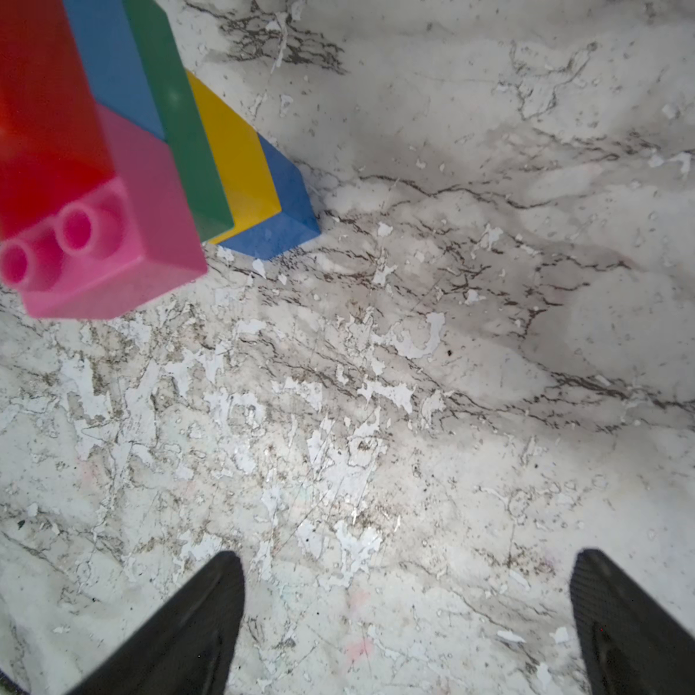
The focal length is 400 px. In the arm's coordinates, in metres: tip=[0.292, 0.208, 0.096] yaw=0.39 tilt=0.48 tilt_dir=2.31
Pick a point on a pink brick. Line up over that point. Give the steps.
Pink brick: at (113, 252)
Spot straight below the gripper: (433, 467)
Offset right in the picture ≈ -0.048 m
Offset up in the picture ≈ 0.067 m
Picture right, in the arm's axes = (cos(yaw), sin(yaw)) = (cos(0.39), sin(0.39)) = (0.925, 0.380)
Picture up, in the arm's axes = (-sin(yaw), cos(yaw)) = (-0.380, 0.925)
Move = offset right × picture right + offset up × picture up = -0.048 × (0.925, 0.380) + 0.067 × (-0.380, 0.925) = (-0.070, 0.044) m
Target = tip + move = (0.292, 0.208) + (-0.070, 0.044) = (0.222, 0.252) m
Length of the move = √((-0.070)² + 0.044²) = 0.083 m
Already lined up (within 0.02 m)? 0.083 ≥ 0.02, so no
